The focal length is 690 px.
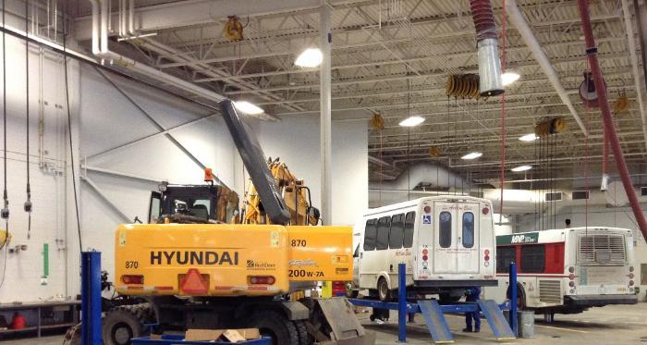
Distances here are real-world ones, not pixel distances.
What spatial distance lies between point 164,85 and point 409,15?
27.6ft

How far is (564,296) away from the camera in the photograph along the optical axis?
18.1 meters

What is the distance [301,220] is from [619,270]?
949 cm

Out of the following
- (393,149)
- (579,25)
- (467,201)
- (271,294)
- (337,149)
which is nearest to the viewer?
(271,294)

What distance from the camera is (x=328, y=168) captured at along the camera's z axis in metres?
15.7

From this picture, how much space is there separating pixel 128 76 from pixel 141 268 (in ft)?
37.0

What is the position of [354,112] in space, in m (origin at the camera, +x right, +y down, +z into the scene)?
(1.24, -2.40, 27.64)

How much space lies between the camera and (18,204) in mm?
16125

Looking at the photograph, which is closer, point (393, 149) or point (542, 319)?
point (542, 319)

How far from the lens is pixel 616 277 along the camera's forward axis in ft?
59.9

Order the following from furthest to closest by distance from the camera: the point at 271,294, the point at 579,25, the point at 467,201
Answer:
the point at 579,25 → the point at 467,201 → the point at 271,294

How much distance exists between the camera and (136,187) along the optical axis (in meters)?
20.6

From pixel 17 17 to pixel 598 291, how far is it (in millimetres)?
16084

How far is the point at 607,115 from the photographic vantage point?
474 cm

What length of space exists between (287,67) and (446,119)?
1018 cm

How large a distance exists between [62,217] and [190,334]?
9809mm

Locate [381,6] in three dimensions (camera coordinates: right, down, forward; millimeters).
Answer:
(1421, -4093, 17047)

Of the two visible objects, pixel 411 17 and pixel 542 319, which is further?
pixel 542 319

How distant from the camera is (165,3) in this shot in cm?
1673

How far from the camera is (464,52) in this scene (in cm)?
2009

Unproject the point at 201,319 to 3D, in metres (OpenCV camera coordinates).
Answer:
(-1.88, 2.26, 10.63)

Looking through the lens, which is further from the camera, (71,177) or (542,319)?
(542,319)

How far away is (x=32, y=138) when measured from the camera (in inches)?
655
